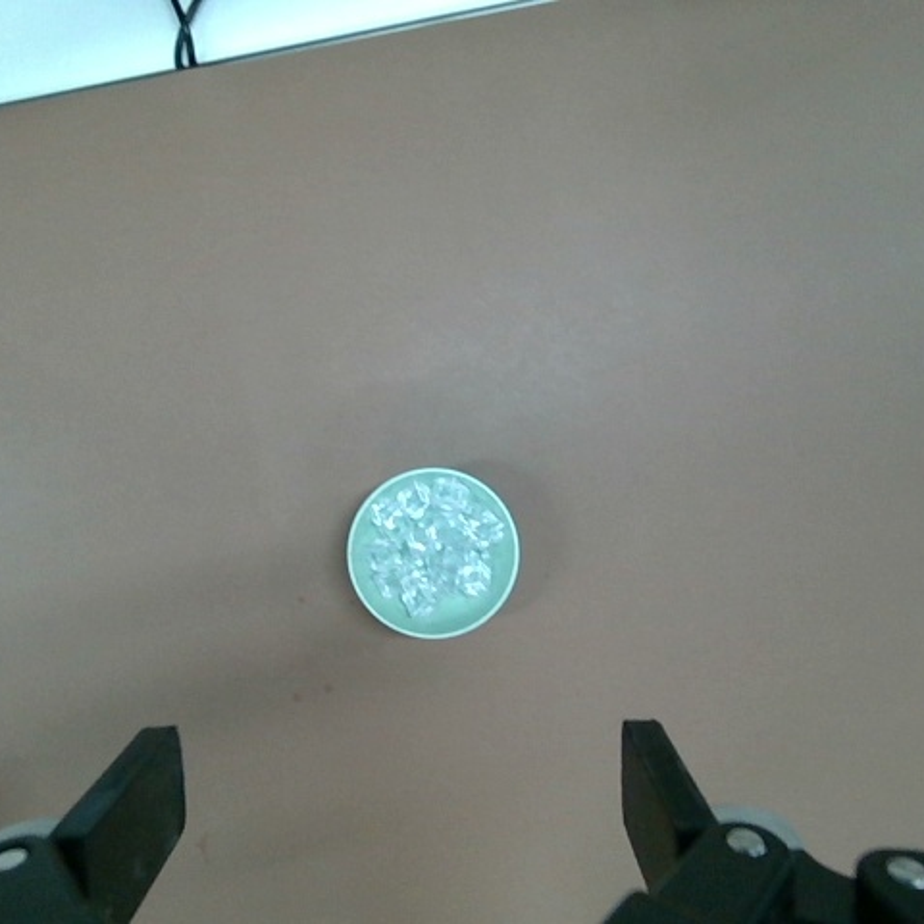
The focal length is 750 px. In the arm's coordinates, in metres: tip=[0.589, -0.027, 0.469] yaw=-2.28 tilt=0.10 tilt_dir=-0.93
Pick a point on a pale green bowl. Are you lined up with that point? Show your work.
Pale green bowl: pixel (459, 615)
Spot straight below the gripper: (423, 531)
Error right in the picture ≈ 0.027 m
Error up in the picture ≈ -0.067 m
Picture right, in the arm's axes = (cos(yaw), sin(yaw)) = (cos(-2.28), sin(-2.28)) = (-0.651, -0.759)
Picture up, in the arm's axes = (-sin(yaw), cos(yaw)) = (0.759, -0.651)
Move = error right × picture right + error up × picture up = 0.027 × (-0.651, -0.759) + (-0.067) × (0.759, -0.651) = (-0.068, 0.023) m
Goal = tip + move = (0.589, -0.027) + (-0.068, 0.023) = (0.521, -0.004) m
Length of the move = √((-0.068)² + 0.023²) = 0.072 m
Lined up (within 0.02 m)? 0.072 ≥ 0.02, so no
